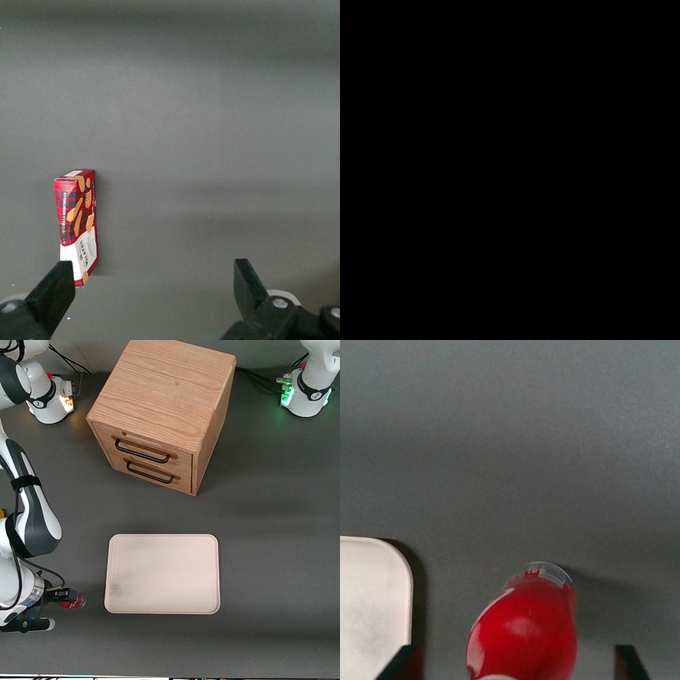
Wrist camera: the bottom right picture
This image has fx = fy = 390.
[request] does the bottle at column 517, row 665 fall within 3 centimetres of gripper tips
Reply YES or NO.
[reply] YES
